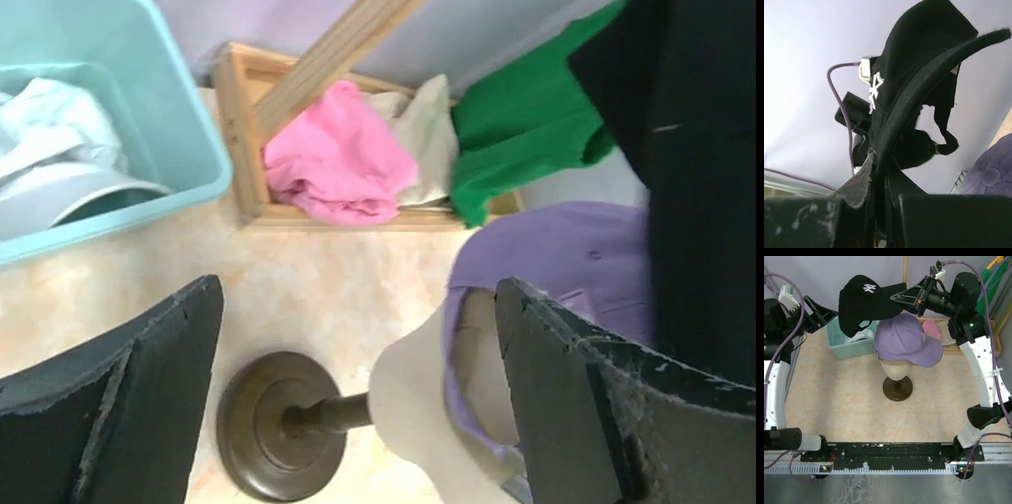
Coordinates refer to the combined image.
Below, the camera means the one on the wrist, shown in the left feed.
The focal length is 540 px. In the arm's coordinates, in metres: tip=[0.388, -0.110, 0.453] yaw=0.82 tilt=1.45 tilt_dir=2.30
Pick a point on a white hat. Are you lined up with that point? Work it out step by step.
White hat: at (45, 185)
Going straight down, the gripper lands at: (50, 461)
Gap right in the picture ≈ -0.076 m
Gap up in the picture ≈ 0.199 m
Picture right, in the arm's axes = (cos(yaw), sin(yaw)) = (cos(0.82), sin(0.82)) = (0.682, 0.731)
Picture up, in the arm's axes = (-sin(yaw), cos(yaw)) = (-0.731, 0.682)
Move = gap right × picture right + gap up × picture up = -0.076 × (0.682, 0.731) + 0.199 × (-0.731, 0.682) = (-0.197, 0.080) m
New position = tip + move = (0.388, -0.110) + (-0.197, 0.080) = (0.191, -0.030) m
Length of the move = √((-0.197)² + 0.080²) = 0.213 m
Lined up (within 0.02 m)? 0.213 ≥ 0.02, so no
